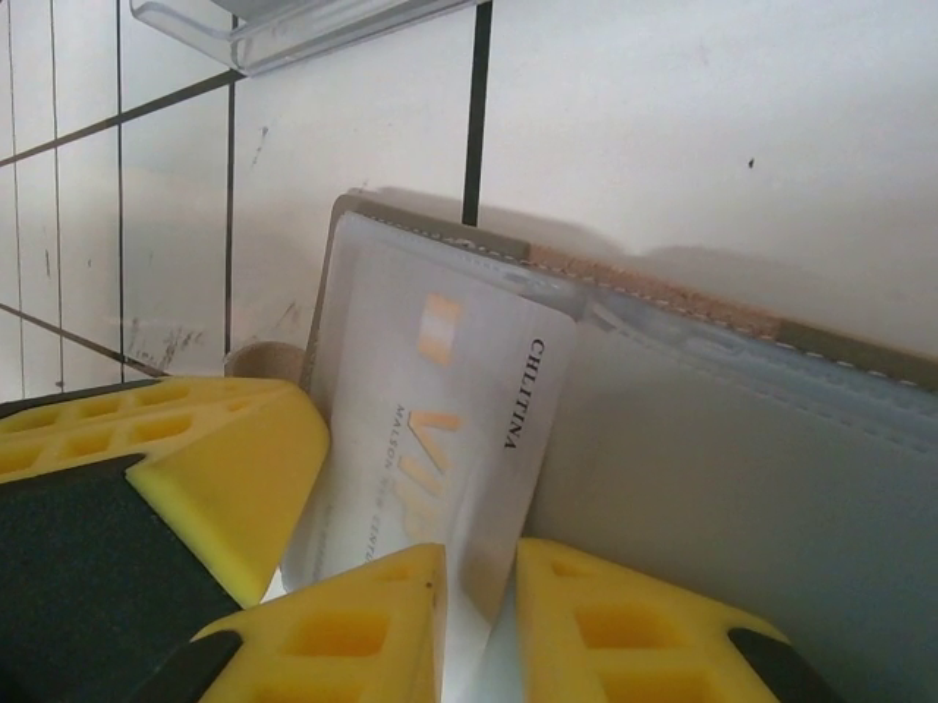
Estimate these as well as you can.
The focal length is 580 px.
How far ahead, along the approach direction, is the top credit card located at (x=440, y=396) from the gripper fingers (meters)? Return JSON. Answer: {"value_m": 0.021}
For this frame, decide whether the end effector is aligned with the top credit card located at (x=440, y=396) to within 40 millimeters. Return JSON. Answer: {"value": true}
